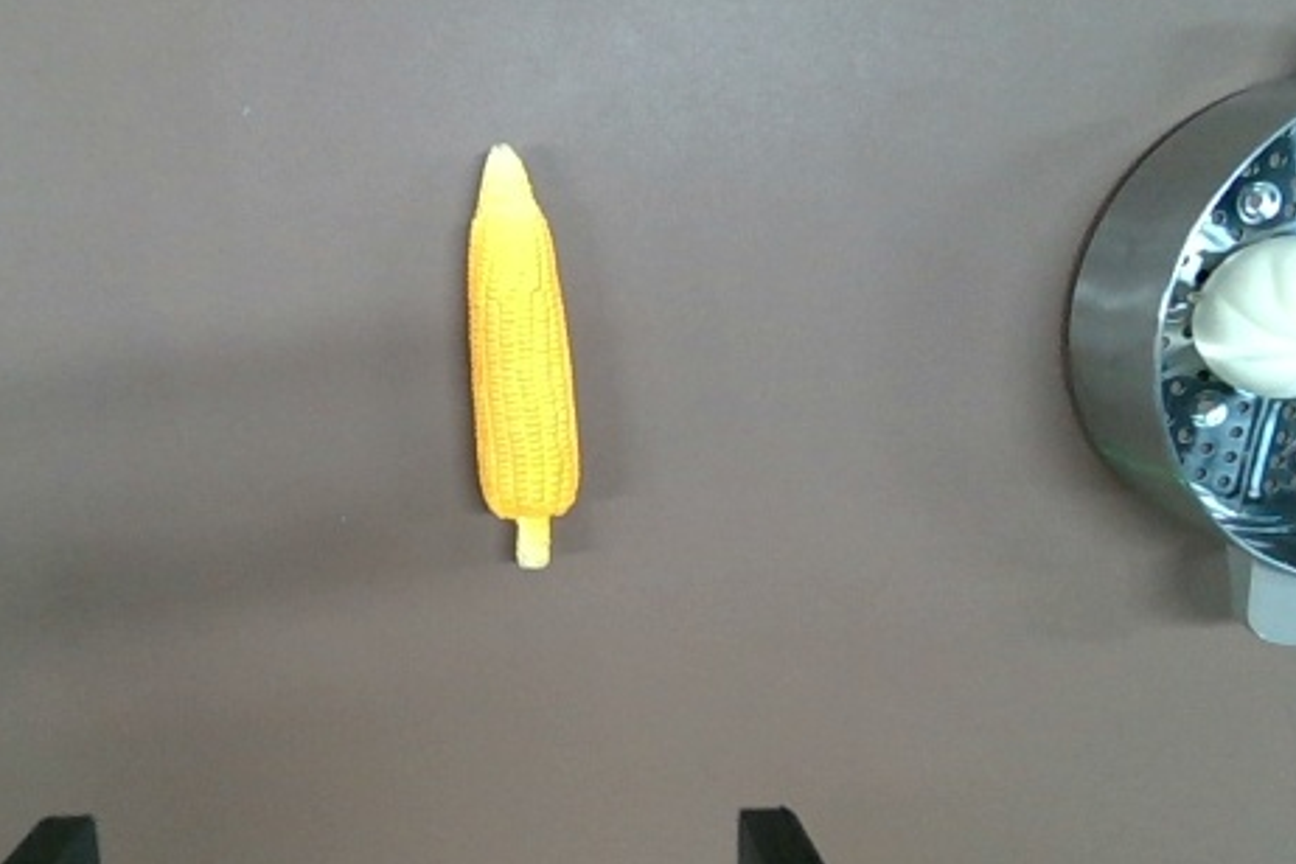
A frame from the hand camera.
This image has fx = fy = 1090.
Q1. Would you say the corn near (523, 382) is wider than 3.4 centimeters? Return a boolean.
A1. true

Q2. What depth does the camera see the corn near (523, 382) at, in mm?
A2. The camera is 515 millimeters from the corn near (523, 382).

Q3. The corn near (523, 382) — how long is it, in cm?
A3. Best guess, 20.9 centimeters.

